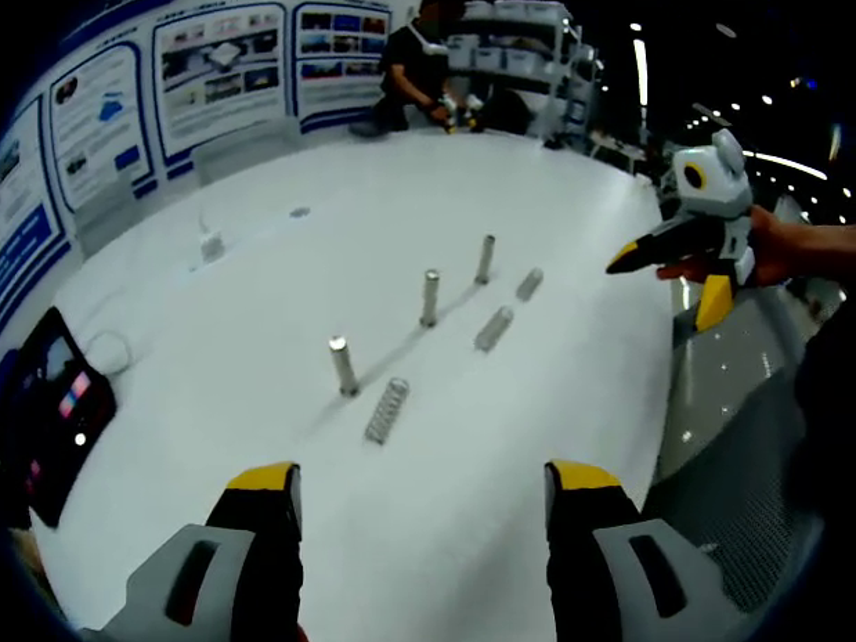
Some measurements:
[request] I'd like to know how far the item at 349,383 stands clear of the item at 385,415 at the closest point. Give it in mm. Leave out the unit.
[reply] 17
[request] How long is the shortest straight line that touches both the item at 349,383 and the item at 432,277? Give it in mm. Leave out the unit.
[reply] 86
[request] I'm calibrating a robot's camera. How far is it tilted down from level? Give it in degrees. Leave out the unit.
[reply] 45
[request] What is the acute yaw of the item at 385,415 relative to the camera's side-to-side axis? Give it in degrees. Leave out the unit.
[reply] 69
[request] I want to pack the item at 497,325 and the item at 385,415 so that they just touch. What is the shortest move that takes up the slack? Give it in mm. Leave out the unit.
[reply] 74
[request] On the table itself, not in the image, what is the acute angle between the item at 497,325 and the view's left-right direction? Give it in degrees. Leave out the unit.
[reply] 54
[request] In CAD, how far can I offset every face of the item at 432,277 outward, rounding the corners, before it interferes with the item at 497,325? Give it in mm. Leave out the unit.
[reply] 39
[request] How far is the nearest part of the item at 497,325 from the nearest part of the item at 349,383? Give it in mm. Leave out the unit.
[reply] 108
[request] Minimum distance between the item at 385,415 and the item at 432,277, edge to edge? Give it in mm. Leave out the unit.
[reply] 68
